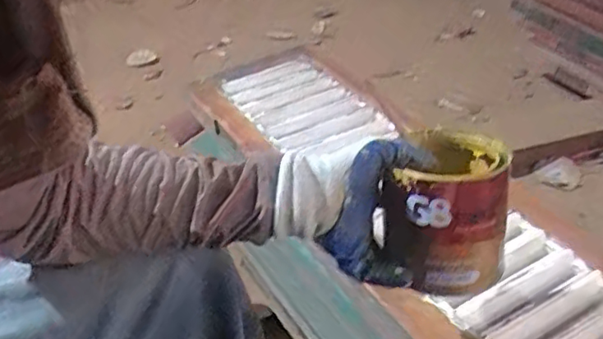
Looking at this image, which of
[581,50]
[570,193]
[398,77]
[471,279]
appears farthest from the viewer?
[398,77]

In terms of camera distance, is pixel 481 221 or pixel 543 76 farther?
pixel 543 76

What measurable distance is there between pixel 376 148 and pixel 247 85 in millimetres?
555

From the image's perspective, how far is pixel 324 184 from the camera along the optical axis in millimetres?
488

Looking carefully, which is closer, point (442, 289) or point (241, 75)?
point (442, 289)

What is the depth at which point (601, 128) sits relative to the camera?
1.440m

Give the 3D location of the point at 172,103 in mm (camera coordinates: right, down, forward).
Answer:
(-234, -121, 1105)

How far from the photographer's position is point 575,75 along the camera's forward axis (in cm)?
149.6

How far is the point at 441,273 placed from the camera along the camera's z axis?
0.524 meters

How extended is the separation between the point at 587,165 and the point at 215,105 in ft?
3.003

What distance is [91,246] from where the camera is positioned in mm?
459

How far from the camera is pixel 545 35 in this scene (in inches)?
59.44

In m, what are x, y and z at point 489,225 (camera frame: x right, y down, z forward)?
(0.159, 0.047, 0.514)

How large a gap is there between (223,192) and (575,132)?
1.265 m

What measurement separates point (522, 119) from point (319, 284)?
1041mm

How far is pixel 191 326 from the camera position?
0.622 m

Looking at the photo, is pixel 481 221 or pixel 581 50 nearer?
pixel 481 221

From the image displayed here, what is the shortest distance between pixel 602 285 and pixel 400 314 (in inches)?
8.98

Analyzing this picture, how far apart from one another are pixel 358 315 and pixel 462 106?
845 mm

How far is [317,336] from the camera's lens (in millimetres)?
866

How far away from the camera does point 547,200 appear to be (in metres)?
1.337

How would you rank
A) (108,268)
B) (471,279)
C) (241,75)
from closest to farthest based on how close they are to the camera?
(108,268) < (471,279) < (241,75)

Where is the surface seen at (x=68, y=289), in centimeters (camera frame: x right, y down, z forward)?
(-17.6, 9.0, 45.8)
